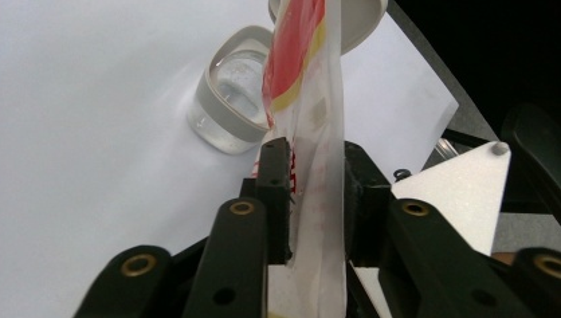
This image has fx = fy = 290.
[request] Is pixel x=114, y=103 out past 520 millimetres from the camera? (yes/no)
[reply] no
[request] Give me the depth of pixel x=168, y=117.
[reply] 283 millimetres
[request] Depth estimate for pixel x=74, y=34, please.
[reply] 262 millimetres
